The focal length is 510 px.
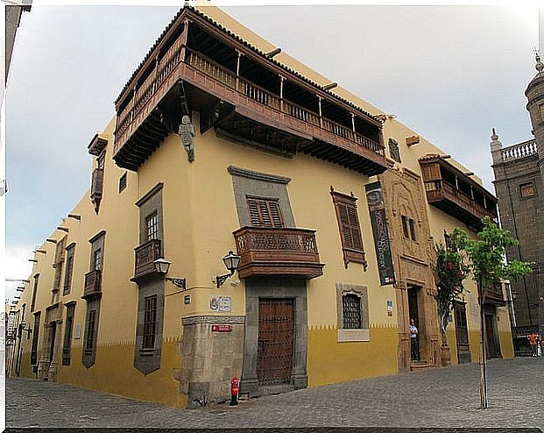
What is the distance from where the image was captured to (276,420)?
885 cm

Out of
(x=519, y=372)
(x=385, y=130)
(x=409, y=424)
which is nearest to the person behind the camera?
(x=409, y=424)

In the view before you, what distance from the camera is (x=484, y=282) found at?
32.5 ft

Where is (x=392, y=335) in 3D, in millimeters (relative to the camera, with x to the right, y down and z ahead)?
(3786, 3745, 16125)

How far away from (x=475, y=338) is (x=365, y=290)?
8.88 meters

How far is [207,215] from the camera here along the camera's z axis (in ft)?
40.8

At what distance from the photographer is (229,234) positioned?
41.7 ft

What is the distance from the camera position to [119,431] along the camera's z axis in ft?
27.6

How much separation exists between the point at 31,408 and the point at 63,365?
360 inches

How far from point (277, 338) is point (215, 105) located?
19.6 feet

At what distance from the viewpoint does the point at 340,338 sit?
1423 cm

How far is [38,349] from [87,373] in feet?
28.8

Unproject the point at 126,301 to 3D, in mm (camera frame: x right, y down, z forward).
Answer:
(-4323, 2539, 15195)

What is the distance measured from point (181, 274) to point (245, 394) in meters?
3.19

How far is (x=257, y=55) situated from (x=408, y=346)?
10244 mm

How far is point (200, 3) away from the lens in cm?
1482

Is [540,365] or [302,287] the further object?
[540,365]

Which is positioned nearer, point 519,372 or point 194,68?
point 194,68

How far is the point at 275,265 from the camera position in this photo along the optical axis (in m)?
12.2

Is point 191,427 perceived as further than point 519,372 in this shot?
No

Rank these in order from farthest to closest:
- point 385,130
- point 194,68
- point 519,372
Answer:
point 385,130, point 519,372, point 194,68

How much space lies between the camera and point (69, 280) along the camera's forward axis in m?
21.8

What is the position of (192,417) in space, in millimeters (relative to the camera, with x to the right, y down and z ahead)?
(-1521, 3835, 9750)
